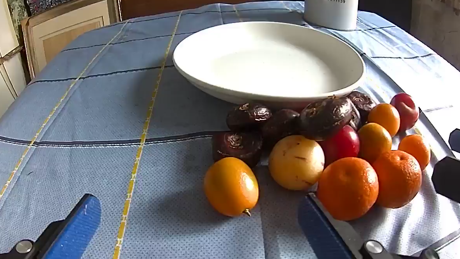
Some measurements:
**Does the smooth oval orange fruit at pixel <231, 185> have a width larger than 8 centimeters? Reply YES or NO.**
NO.

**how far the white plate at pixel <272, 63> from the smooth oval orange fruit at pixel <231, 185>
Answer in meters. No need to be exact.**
Roughly 0.23 meters.

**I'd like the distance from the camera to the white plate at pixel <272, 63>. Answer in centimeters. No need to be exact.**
Roughly 32 centimeters.

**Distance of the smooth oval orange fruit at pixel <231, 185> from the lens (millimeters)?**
Roughly 150 millimeters.

